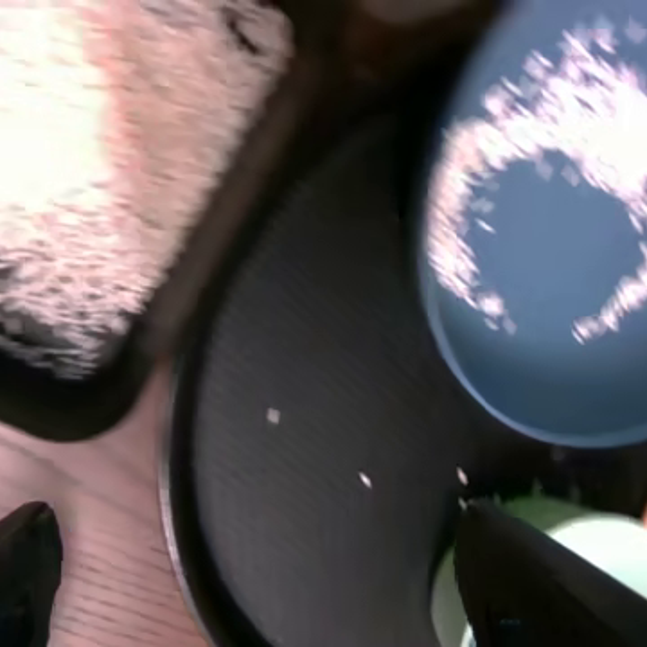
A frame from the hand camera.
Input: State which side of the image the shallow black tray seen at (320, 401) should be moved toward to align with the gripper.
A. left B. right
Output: A
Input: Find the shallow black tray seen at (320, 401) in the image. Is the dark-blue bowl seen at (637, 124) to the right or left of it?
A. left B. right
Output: B
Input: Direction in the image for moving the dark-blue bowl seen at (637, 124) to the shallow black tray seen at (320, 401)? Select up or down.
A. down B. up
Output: A
